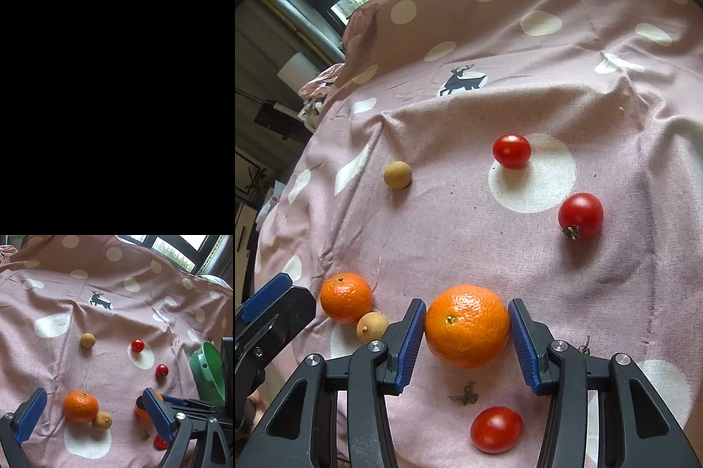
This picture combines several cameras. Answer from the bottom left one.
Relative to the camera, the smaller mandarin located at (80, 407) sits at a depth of 12.6 cm.
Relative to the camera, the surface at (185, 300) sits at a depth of 54.5 cm.
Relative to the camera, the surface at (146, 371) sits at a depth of 25.4 cm.
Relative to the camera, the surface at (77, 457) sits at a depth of 10.1 cm.
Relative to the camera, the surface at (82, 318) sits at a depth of 24.0 cm.
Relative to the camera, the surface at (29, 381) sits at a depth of 12.8 cm.
